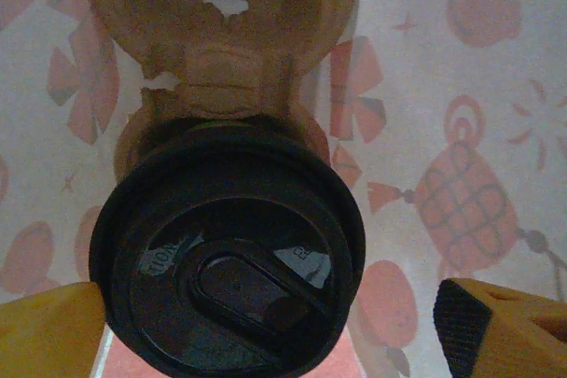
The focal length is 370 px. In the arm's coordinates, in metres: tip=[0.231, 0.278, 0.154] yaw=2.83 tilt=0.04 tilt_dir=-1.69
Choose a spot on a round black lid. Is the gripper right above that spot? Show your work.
Round black lid: pixel (228, 264)
Going straight down, the gripper lands at: (270, 288)
Gap right in the image ≈ -0.011 m
Gap up in the image ≈ 0.008 m
Image right, in the arm's axes = (cos(yaw), sin(yaw)) = (cos(2.83), sin(2.83)) = (-0.952, 0.307)
Image up, in the arm's axes = (-sin(yaw), cos(yaw)) = (-0.307, -0.952)
Move = gap right × image right + gap up × image up = -0.011 × (-0.952, 0.307) + 0.008 × (-0.307, -0.952) = (0.008, -0.011) m
New position = tip + move = (0.231, 0.278) + (0.008, -0.011) = (0.239, 0.267) m
Length of the move = √(0.008² + (-0.011)²) = 0.014 m
Lined up (within 0.02 m)? 0.014 < 0.02, so yes
